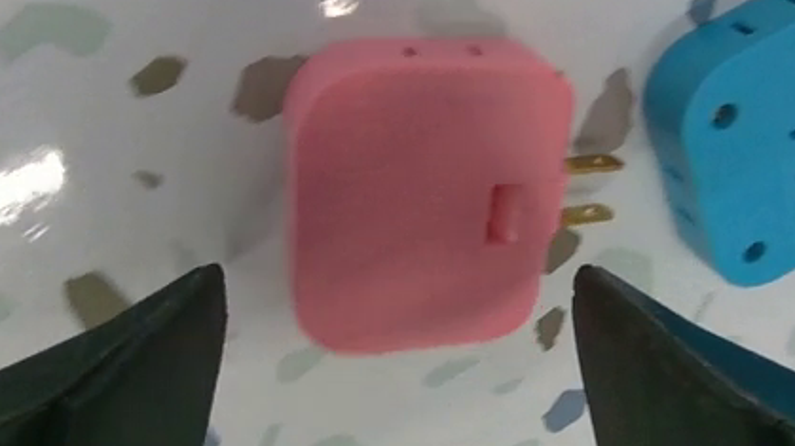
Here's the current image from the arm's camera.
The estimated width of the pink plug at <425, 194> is 6 centimetres.
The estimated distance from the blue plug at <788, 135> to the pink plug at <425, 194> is 8 centimetres.
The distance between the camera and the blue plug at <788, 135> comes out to 16 centimetres.
